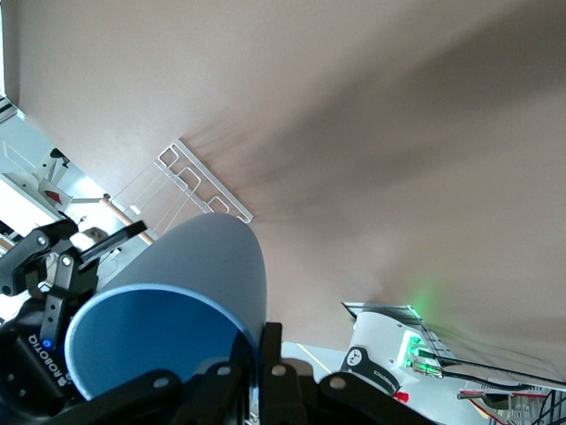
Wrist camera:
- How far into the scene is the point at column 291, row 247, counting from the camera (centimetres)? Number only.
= 79.8
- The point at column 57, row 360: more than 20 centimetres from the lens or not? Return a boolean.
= true
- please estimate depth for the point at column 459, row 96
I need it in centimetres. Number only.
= 37.4
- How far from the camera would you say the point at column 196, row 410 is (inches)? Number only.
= 3.6
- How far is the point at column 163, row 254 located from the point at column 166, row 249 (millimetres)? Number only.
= 5
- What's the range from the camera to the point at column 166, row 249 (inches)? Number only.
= 6.1
